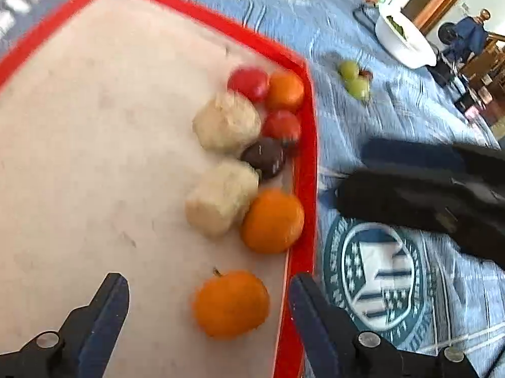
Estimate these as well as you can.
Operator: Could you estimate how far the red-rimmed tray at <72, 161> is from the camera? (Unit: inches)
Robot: Roughly 6.3 in.
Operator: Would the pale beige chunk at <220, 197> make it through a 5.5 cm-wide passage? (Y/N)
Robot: Y
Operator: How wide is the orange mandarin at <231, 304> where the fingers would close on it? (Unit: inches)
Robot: It's about 1.4 in across.
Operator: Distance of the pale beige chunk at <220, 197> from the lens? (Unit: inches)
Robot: It's roughly 6.3 in from the lens.
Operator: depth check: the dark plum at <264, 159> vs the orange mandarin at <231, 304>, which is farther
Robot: The farther one is the dark plum.
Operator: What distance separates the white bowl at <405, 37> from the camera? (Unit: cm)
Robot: Approximately 43.1 cm.
